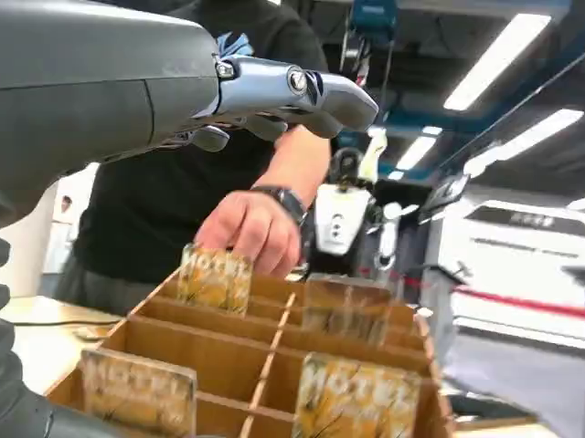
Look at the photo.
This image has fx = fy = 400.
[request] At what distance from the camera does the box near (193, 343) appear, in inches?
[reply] Somewhere near 9.0 in.
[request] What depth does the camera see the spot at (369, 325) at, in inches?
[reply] It's about 9.4 in away.
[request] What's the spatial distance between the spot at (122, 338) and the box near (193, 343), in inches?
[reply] It's about 1.7 in.
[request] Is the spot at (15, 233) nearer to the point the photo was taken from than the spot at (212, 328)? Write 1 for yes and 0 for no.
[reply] 0
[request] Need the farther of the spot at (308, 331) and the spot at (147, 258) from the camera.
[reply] Probably the spot at (147, 258).
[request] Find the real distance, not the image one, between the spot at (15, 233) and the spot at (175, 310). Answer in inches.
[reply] Just about 20.2 in.
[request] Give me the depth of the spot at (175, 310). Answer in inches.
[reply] I'd say 10.1 in.
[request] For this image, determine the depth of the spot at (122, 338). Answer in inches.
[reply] I'd say 9.0 in.
